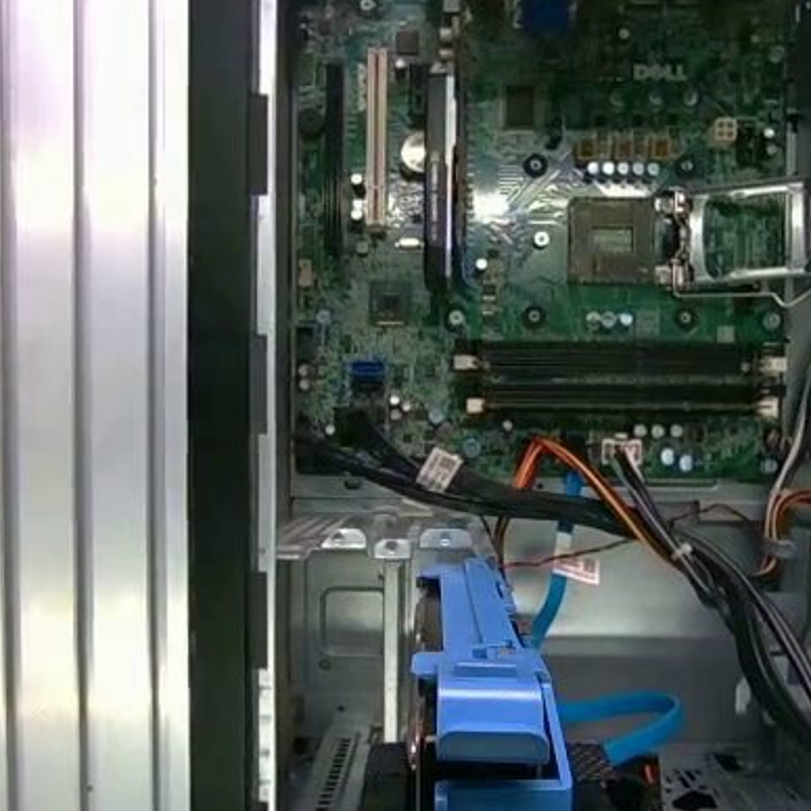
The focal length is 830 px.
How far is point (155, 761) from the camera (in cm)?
44.3
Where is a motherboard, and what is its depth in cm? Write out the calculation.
Position in the image: (504, 287)
Opposite edges: (534, 432), (546, 31)
Apparent size = sqrt((546 - 534)^2 + (432 - 31)^2) = 401 px
Actual size: about 19.9 cm
Depth = focal length * actual size / apparent size = 830 * 19.9 / 401 = 41.2 cm
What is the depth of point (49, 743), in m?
0.444
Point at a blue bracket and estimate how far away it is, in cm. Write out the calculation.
Position in the image: (504, 776)
Opposite edges: (437, 763), (564, 752)
Apparent size = sqrt((564 - 437)^2 + (763 - 752)^2) = 127 px
Actual size: about 2.0 cm
Depth = focal length * actual size / apparent size = 830 * 2.0 / 127 = 13.1 cm
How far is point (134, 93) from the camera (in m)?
0.433
